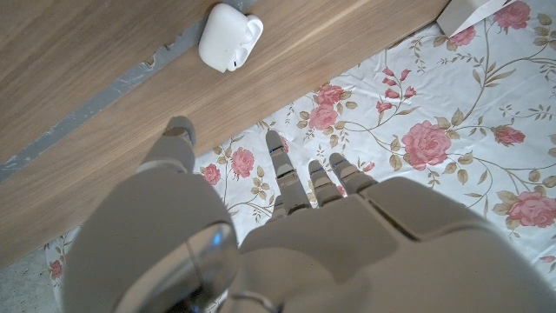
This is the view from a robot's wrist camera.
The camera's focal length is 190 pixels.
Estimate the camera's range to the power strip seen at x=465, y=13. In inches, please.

13 inches

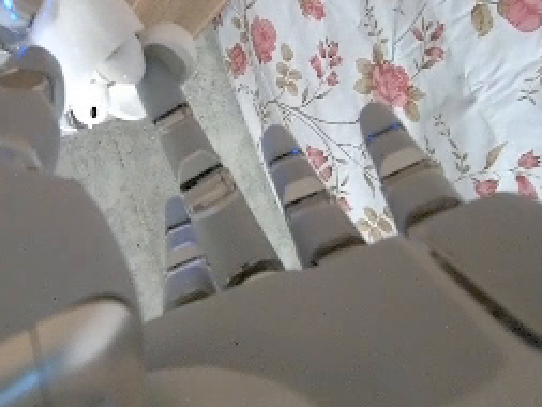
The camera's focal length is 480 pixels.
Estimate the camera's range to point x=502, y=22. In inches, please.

20 inches

